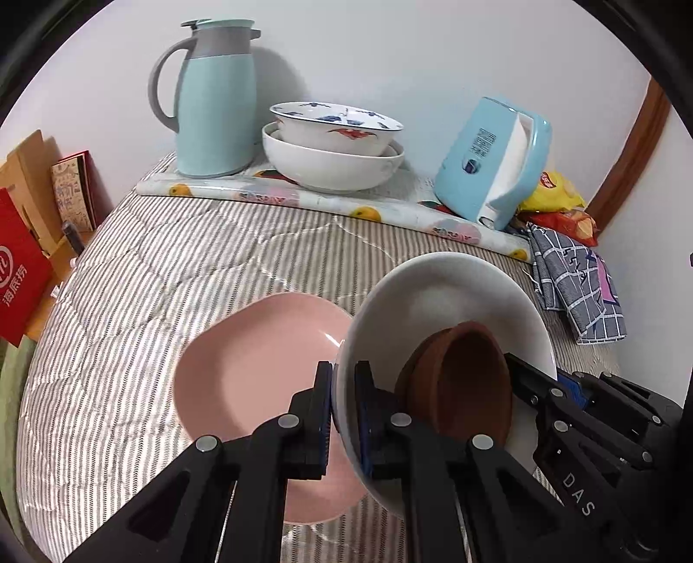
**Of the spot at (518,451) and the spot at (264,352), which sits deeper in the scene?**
The spot at (264,352) is further away.

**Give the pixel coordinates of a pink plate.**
(256,368)

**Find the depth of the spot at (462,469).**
Estimated at 6.2 centimetres.

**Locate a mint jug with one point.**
(212,100)

